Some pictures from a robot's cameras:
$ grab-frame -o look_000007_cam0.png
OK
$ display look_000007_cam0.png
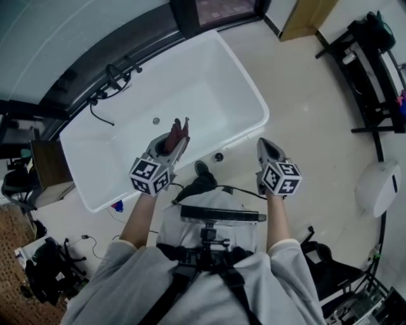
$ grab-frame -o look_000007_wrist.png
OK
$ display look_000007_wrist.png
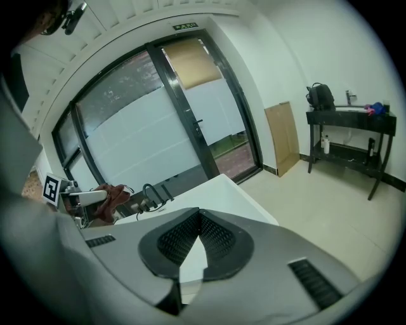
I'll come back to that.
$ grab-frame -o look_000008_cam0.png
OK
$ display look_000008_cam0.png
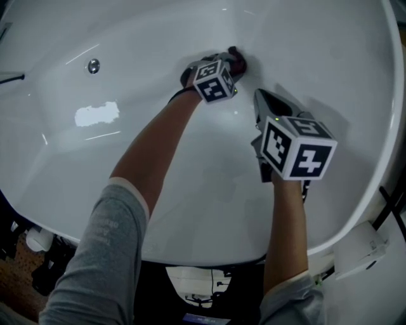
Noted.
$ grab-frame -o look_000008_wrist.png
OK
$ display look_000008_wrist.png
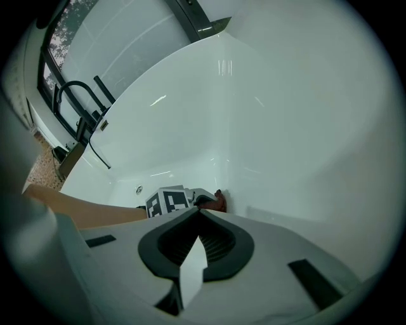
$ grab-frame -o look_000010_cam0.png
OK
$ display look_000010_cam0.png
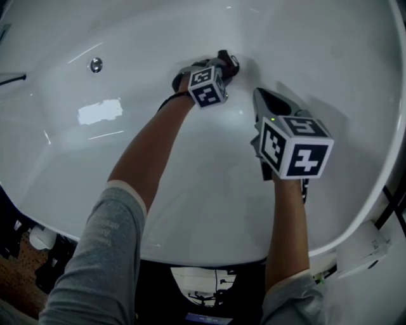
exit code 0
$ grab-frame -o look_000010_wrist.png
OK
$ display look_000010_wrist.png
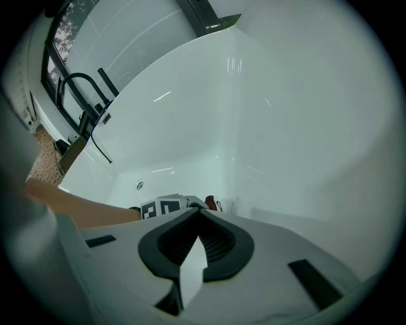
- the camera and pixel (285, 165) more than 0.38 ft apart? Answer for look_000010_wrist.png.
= yes
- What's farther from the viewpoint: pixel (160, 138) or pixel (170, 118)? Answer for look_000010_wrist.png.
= pixel (160, 138)
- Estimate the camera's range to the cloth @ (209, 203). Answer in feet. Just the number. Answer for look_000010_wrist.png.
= 1.0
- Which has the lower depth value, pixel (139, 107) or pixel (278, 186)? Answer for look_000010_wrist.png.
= pixel (278, 186)
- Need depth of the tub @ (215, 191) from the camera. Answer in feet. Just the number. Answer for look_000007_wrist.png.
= 2.9
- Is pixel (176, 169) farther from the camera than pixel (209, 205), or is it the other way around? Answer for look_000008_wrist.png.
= pixel (176, 169)
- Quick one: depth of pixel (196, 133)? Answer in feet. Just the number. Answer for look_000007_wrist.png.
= 3.9
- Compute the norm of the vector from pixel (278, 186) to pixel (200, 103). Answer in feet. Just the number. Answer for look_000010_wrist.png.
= 1.1
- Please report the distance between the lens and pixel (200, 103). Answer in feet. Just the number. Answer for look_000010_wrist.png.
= 1.0
